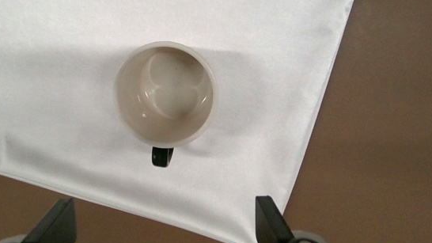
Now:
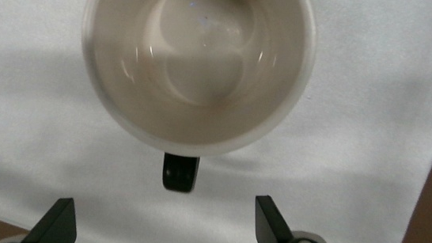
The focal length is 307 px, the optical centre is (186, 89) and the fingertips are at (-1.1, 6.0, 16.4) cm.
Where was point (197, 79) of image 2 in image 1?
[171, 104]
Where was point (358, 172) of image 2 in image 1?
[265, 156]
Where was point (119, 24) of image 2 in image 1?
[128, 80]
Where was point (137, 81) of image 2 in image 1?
[138, 107]
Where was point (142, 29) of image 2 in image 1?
[139, 76]
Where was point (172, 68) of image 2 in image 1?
[157, 97]
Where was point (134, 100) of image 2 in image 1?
[137, 120]
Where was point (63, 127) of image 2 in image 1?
[91, 133]
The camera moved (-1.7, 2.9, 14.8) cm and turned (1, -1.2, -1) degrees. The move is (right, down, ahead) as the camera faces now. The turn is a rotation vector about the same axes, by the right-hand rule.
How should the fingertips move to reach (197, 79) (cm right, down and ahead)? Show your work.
In image 1: (171, 104)
Lens distortion: small
Without the rotation = (171, 104) rotated by (-1, 1.2, 1) degrees = (177, 109)
Parallax in y = 109 - 79 = 30 px
Pixels from centre = 109 - 89 = 20 px
Depth = (focal length * move down - pixels from centre * move ahead) / parallax = (307 * 2.9 - 20 * 14.8) / 30 = (890.3 - 296) / 30 = 594.3 / 30 = 19.8 cm
Right of the camera = (x - centre x) * depth / focal length = (197 - 186) * 19.8 / 307 = 0.7 cm
Down from the camera = (y - centre y) * depth / focal length = (79 - 89) * 19.8 / 307 = -0.6 cm
From the fingertips = (right, down, depth) - fingertips = (0.7, -0.6, 19.8) - (-1.1, 6.0, 16.4) = (1.8, -6.6, 3.4) cm
Would closing now pinch that exact spot? no
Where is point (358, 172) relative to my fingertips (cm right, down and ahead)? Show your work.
In image 1: (265, 156)
Lens distortion: small
Without the rotation = (265, 156) rotated by (-1, 1.2, 1) degrees = (271, 163)
Parallax in x = 271 - 358 = -87 px
Pixels from centre = 271 - 186 = 85 px
Depth = (focal length * move right - pixels from centre * move ahead) / parallax = (307 * (-1.7) - 85 * 14.8) / (-87) = (-521.9 - 1258) / (-87) = -1779.9 / (-87) = 20.5 cm
Right of the camera = (x - centre x) * depth / focal length = (358 - 186) * 20.5 / 307 = 11.5 cm
Down from the camera = (y - centre y) * depth / focal length = (172 - 89) * 20.5 / 307 = 5.5 cm
From the fingertips = (right, down, depth) - fingertips = (11.5, 5.5, 20.5) - (-1.1, 6.0, 16.4) = (12.6, -0.5, 4.1) cm
Would closing now pinch that exact spot? no
